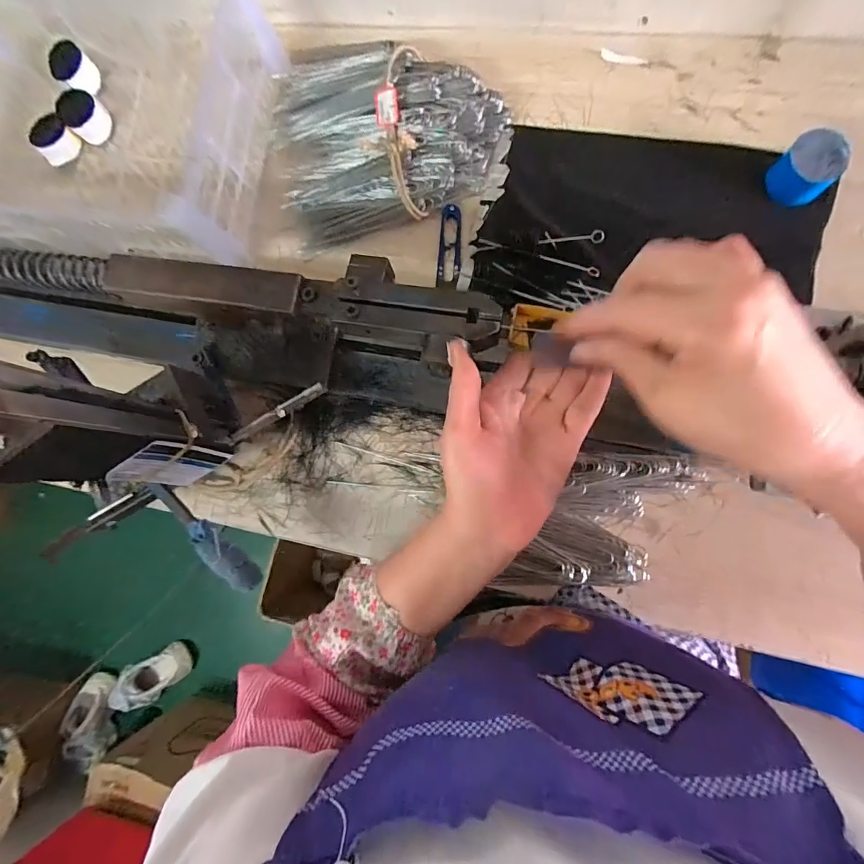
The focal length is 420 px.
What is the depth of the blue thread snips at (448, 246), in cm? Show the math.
Opposite edges: (453, 204), (447, 287)
Real size ≈ 8.9 cm
Size in the image = sqrt((453 - 447)^2 + (287 - 204)^2) = 83 px
Distance from the camera = focal length * real size / size in the image = 420 * 8.9 / 83 = 45.0 cm
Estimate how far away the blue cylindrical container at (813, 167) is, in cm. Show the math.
Opposite edges: (842, 133), (777, 203)
Real size ≈ 8.7 cm
Size in the image = sqrt((842 - 777)^2 + (203 - 133)^2) = 96 px
Distance from the camera = focal length * real size / size in the image = 420 * 8.7 / 96 = 38.1 cm
